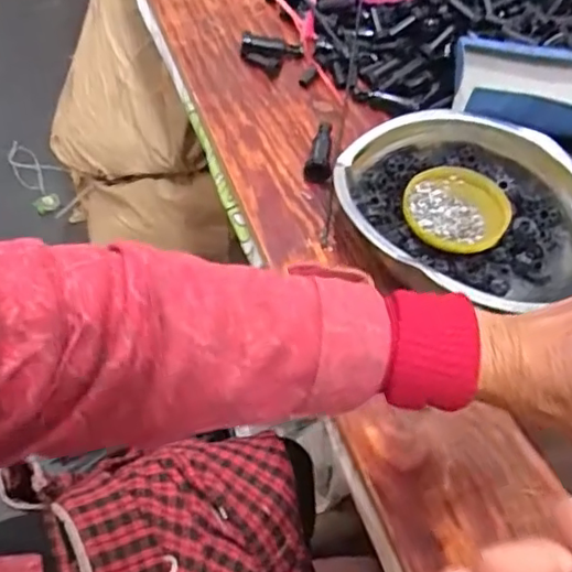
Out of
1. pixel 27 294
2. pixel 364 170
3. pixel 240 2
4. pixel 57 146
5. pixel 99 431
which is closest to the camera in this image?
pixel 27 294

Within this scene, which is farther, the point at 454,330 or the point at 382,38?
the point at 382,38

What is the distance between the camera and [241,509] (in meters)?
0.62

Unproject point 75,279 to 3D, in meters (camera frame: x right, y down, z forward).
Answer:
(-0.099, -0.004, 0.303)

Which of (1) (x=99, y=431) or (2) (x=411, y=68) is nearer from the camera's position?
(1) (x=99, y=431)

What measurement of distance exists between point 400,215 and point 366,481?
0.757 feet

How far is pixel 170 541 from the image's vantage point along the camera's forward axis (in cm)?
57.7

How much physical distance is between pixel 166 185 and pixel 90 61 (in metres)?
0.27

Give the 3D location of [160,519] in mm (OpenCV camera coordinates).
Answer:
(-111, 202, 586)

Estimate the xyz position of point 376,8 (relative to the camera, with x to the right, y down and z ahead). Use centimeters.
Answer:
(10.0, -31.0, 71.1)

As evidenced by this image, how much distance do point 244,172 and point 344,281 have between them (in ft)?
0.81

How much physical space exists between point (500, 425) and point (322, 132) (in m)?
0.30

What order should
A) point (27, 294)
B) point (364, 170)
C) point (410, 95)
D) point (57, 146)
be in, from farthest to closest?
1. point (57, 146)
2. point (410, 95)
3. point (364, 170)
4. point (27, 294)

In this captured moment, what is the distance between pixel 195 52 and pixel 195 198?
0.40m

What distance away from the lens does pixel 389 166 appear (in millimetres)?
573

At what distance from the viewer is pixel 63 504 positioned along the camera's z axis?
22.90 inches

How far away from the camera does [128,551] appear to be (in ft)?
1.83

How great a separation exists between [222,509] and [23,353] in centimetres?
38.8

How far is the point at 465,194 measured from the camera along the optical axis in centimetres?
56.4

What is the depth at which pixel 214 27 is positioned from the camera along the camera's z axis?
70.5 centimetres

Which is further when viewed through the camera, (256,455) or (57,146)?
(57,146)

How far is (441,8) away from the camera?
2.240 ft

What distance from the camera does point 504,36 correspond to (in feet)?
2.12
